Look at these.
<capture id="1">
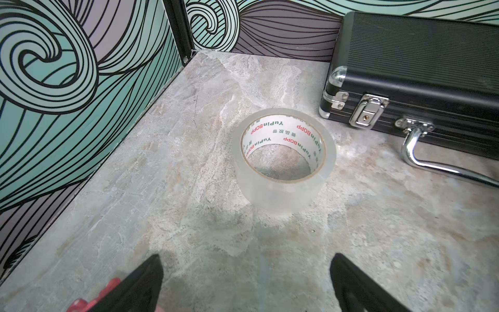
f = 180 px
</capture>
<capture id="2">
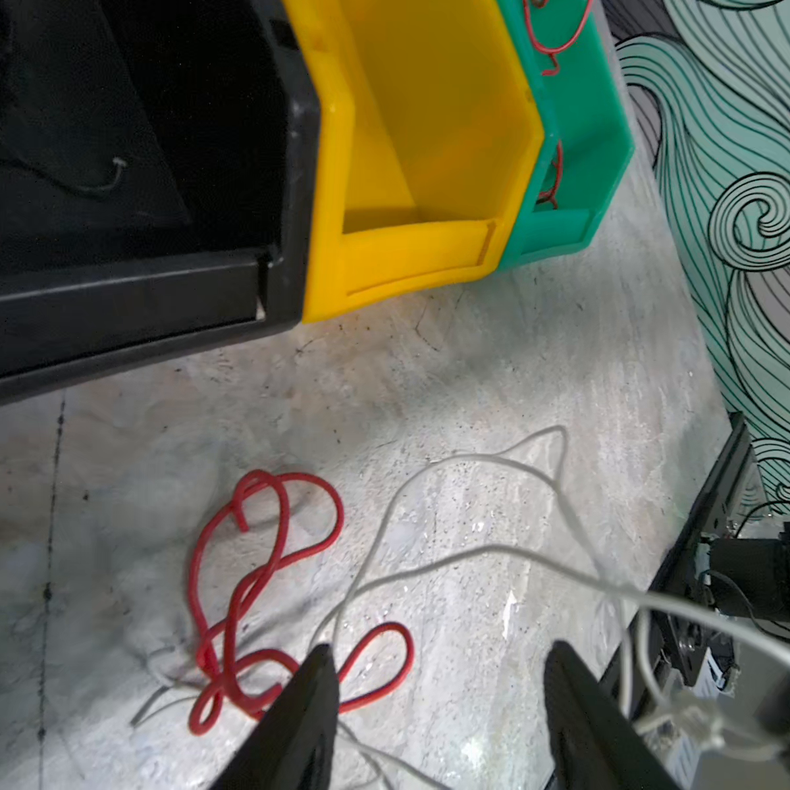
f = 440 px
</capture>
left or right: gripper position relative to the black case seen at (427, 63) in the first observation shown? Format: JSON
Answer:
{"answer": "left"}
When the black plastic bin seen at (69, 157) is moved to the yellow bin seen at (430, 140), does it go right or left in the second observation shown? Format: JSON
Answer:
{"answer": "right"}
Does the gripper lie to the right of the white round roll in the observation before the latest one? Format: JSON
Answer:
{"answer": false}
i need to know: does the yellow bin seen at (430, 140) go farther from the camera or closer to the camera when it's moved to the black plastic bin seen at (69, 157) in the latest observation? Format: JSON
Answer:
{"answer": "closer"}
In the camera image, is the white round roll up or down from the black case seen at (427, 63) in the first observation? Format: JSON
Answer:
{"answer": "down"}
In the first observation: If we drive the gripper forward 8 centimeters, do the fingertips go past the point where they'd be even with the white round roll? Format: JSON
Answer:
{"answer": false}
